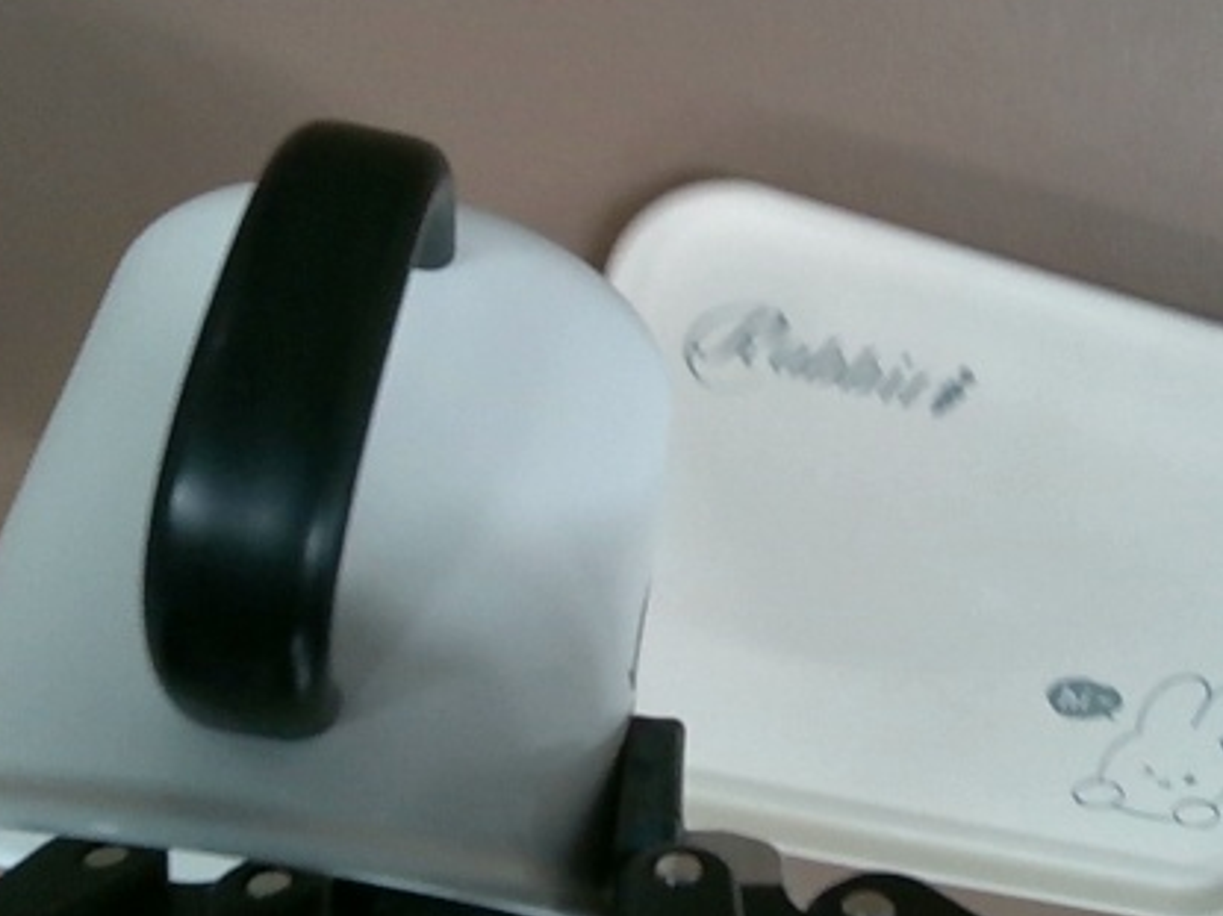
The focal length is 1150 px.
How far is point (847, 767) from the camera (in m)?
0.399
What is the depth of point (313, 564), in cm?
9.3
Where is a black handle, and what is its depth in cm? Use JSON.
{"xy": [281, 440], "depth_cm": 9.3}
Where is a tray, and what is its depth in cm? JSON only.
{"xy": [1106, 528], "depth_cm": 36.7}
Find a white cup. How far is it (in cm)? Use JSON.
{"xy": [310, 558], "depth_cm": 9.3}
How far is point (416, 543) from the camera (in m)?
0.119
